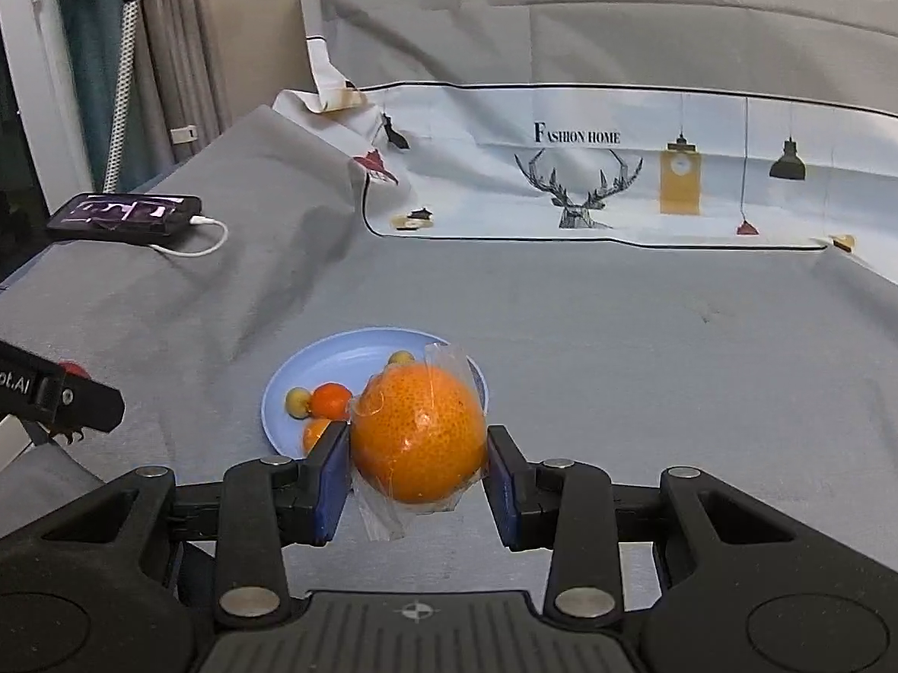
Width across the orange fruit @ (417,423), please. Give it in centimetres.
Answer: 3.0 centimetres
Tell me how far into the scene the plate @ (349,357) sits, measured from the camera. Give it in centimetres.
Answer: 55.9 centimetres
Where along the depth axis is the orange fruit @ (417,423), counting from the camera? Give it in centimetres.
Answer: 12.3 centimetres
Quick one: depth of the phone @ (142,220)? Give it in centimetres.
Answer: 49.2 centimetres
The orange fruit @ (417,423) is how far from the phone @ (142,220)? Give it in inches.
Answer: 18.3 inches
